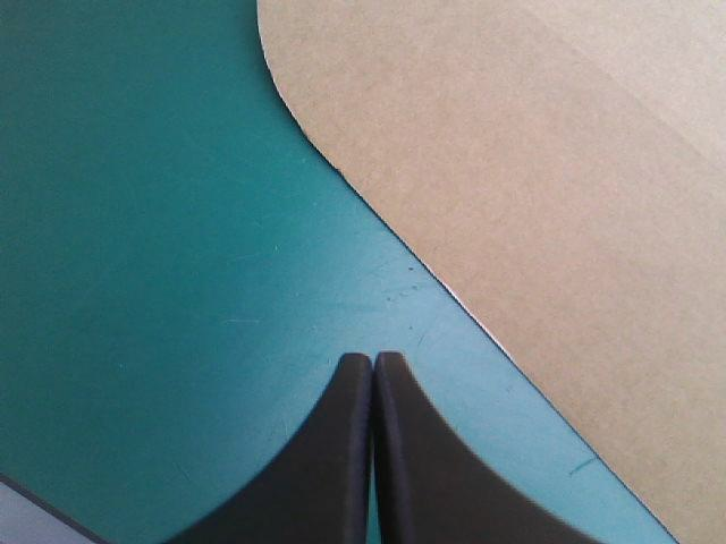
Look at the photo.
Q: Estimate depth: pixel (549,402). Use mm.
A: 207 mm
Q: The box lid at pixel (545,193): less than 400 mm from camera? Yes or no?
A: Yes
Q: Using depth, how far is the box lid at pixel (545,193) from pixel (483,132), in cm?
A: 3.7 cm
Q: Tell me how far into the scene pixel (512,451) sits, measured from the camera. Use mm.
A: 203 mm
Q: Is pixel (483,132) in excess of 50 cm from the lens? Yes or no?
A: No
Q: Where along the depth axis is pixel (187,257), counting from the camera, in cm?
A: 23.3 cm
